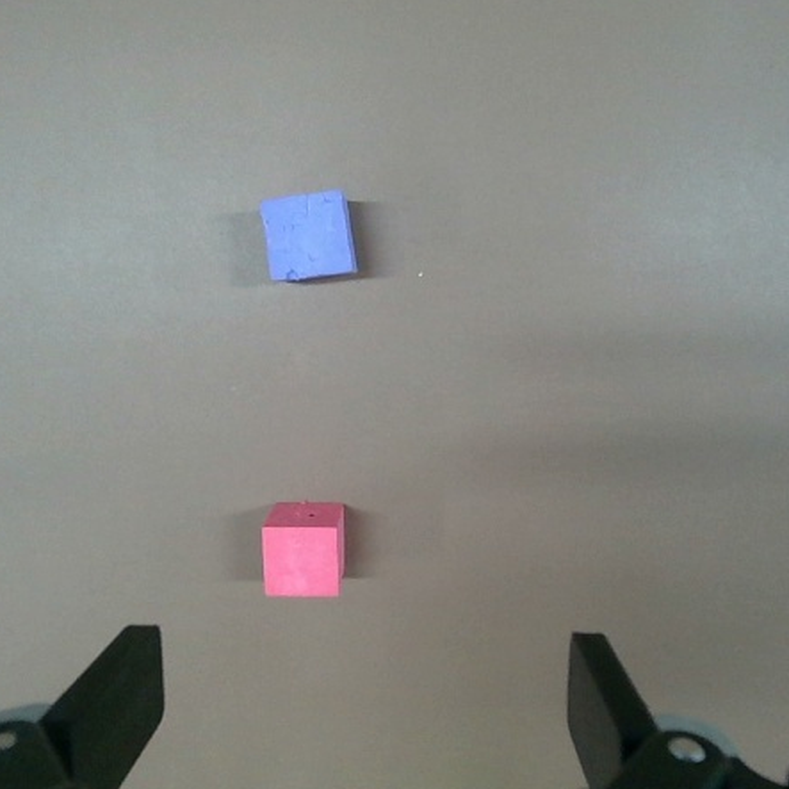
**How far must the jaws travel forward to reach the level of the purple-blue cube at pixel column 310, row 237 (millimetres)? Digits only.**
354

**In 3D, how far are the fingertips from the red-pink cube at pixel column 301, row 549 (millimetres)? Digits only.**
397

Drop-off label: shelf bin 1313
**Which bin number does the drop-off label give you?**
The label gives bin number 1313.

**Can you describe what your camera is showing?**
Two small cubes, one blue and one pink, sit apart on a plain grey-brown surface, with dark gripper fingers at the bottom corners.

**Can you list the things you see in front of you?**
A blue cube, a pink cube and two dark gripper fingers.

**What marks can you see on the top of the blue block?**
Its surface has thin, crack-like lines and small chips.

